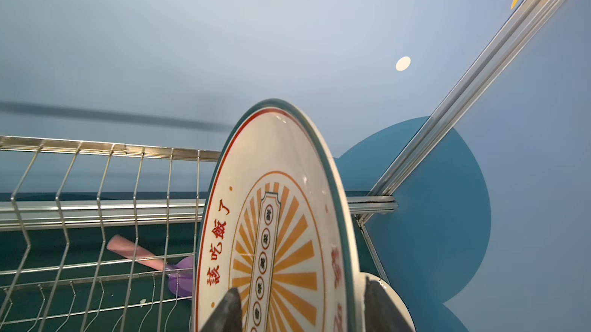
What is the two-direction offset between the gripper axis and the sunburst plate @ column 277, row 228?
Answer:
Move the gripper 10 mm to the left and 22 mm down.
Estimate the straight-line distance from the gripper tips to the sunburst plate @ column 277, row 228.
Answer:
The sunburst plate @ column 277, row 228 is 64 mm away.
